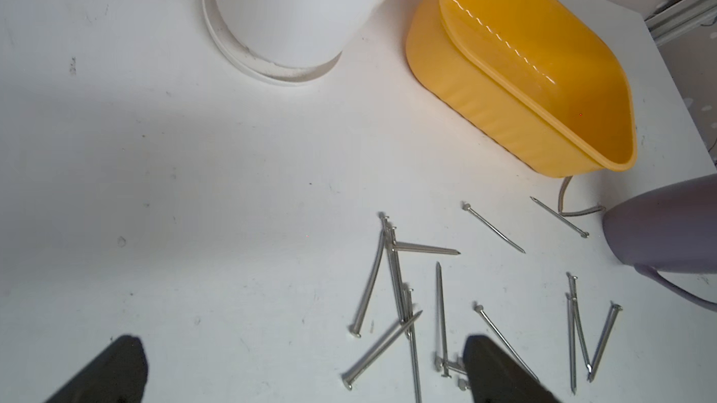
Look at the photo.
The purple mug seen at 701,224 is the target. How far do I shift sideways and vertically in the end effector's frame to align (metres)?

right 0.345 and down 0.097

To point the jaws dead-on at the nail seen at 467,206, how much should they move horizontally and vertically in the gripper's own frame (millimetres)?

right 142 and down 86

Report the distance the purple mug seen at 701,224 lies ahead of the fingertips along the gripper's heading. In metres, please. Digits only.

0.179

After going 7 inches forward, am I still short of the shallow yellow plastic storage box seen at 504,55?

Yes

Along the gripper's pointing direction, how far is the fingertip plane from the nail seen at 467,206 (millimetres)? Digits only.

191

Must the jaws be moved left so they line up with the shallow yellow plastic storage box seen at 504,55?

No

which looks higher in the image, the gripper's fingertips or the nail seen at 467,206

The nail seen at 467,206

